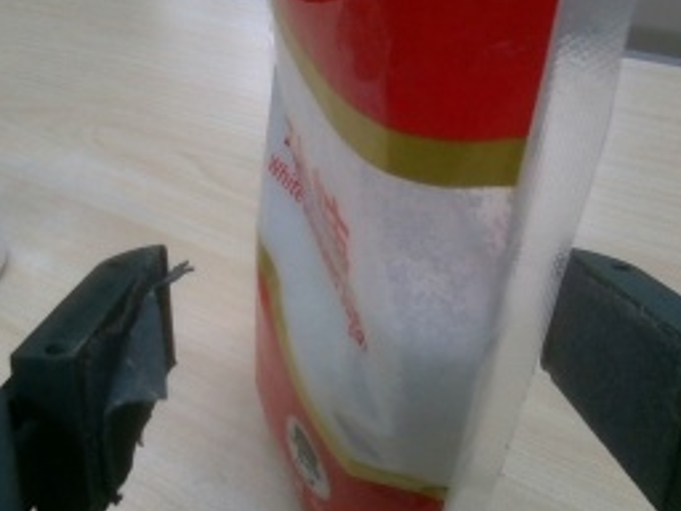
farthest of the spot at (259, 496) and the spot at (240, 318): The spot at (240, 318).
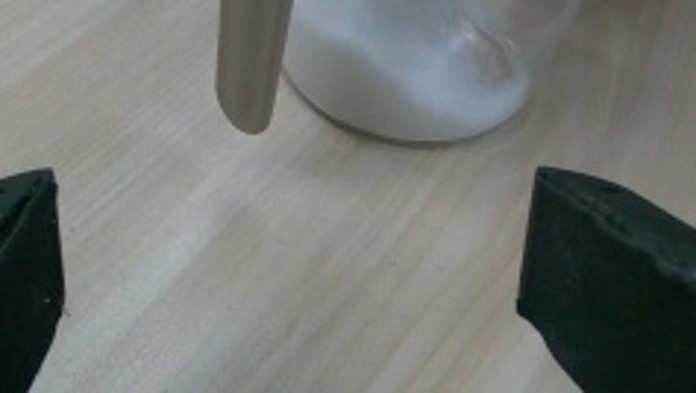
farthest of the spot at (577, 297) and the spot at (209, 203): The spot at (209, 203).
